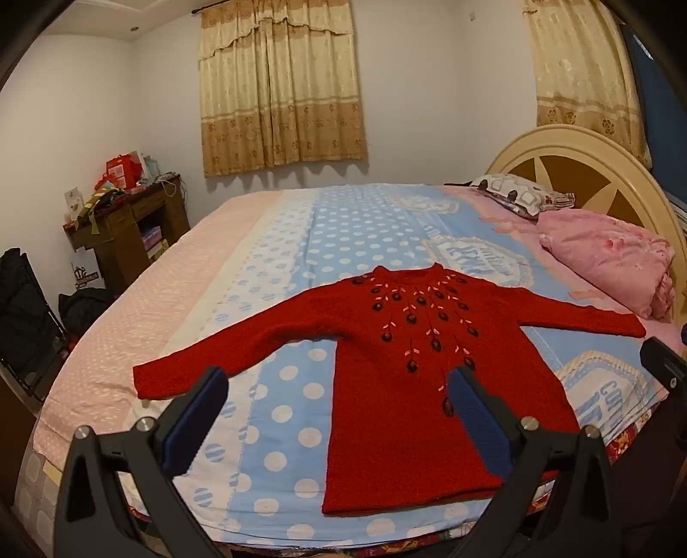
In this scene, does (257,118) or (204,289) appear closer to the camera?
(204,289)

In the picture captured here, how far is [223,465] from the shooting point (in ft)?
0.90

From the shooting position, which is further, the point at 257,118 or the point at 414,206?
the point at 257,118

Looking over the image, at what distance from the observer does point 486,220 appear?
3.053ft

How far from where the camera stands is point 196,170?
214.4cm

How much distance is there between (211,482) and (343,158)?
2369 mm

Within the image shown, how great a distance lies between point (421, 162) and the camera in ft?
7.06

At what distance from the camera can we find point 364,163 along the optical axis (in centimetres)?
219.6

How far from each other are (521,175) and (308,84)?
5.999 ft

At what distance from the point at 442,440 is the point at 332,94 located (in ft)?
7.98

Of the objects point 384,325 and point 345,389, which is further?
point 384,325

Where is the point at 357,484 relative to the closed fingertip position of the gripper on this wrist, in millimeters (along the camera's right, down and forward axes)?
(26, 192, 118)

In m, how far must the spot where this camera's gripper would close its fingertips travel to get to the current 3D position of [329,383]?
0.27

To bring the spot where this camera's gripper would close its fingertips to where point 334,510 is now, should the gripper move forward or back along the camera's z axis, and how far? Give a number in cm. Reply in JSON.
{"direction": "forward", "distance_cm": 9.0}

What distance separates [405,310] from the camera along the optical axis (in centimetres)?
50.4

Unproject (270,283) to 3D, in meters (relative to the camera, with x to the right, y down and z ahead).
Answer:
(-0.160, -0.023, 0.628)

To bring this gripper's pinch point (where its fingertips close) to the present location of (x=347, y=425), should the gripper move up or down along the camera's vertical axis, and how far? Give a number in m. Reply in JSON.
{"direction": "down", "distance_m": 0.142}

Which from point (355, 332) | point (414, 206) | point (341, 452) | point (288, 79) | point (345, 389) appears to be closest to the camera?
point (341, 452)

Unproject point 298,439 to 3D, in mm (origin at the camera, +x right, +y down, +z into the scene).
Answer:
(-50, 196, 308)

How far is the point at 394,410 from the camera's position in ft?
1.07

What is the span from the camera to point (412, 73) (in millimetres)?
1663

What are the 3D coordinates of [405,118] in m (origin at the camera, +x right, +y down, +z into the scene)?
(0.630, -1.577, 1.930)

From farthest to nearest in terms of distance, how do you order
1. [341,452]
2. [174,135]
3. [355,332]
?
[174,135]
[355,332]
[341,452]

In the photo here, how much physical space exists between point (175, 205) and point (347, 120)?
5.876 ft

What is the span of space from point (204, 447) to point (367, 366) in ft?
0.91

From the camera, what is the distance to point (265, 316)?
50.7cm

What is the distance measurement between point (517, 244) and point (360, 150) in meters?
1.77
